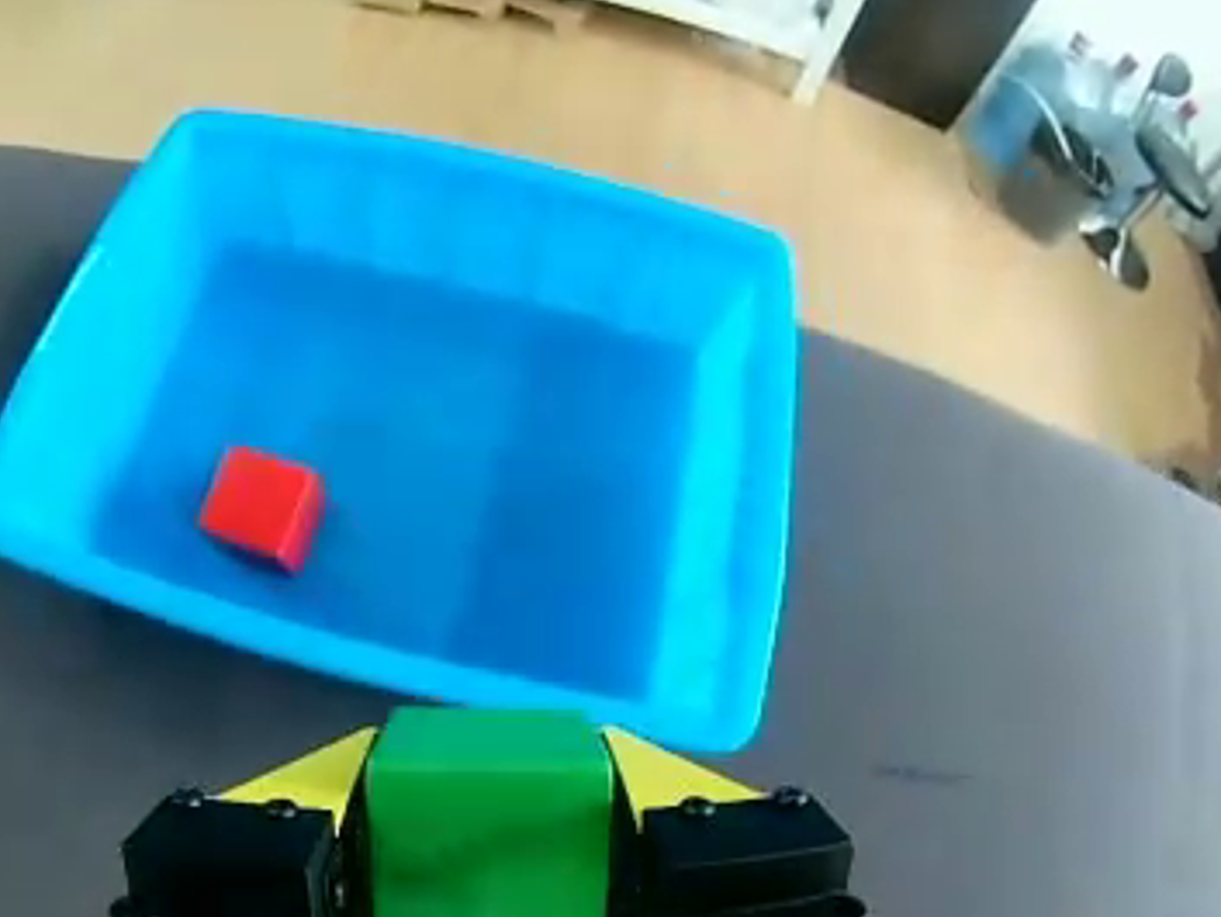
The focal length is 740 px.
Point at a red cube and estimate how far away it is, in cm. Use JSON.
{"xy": [264, 500], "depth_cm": 22.0}
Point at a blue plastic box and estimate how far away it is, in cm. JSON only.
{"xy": [527, 365], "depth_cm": 28.2}
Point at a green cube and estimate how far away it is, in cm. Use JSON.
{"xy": [489, 797], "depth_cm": 9.1}
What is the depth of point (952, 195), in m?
1.400
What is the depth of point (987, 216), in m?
1.397
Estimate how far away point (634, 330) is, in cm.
28.7
